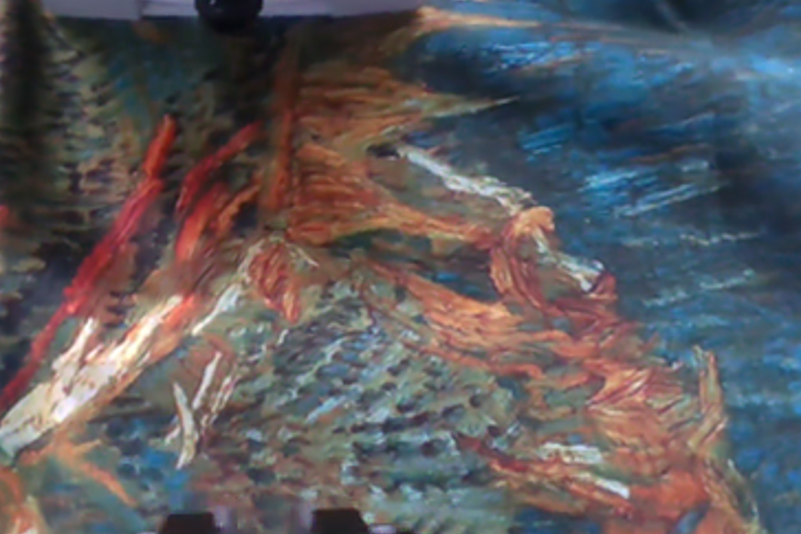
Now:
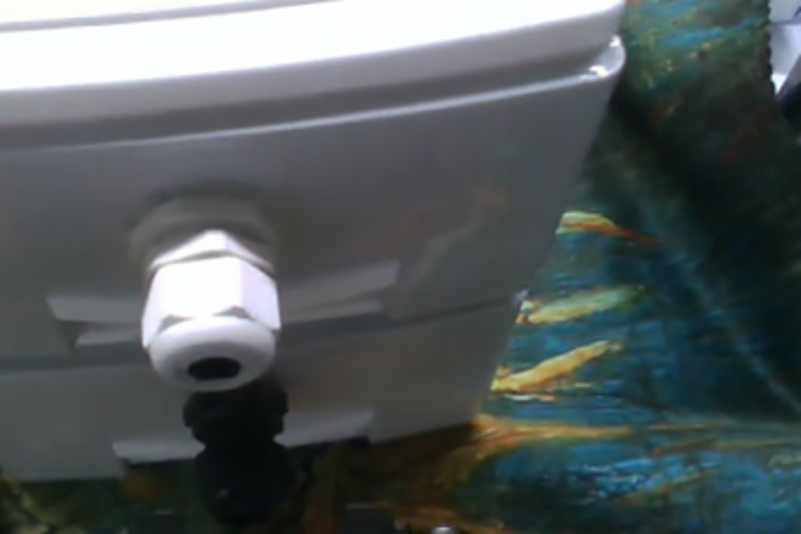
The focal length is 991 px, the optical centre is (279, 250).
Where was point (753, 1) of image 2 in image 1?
out of view
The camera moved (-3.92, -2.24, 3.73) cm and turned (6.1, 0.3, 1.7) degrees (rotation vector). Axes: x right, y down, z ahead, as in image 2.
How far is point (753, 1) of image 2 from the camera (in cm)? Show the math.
Match in image 1: out of view, so can't triangulate
Estimated depth ≈ 36.9 cm
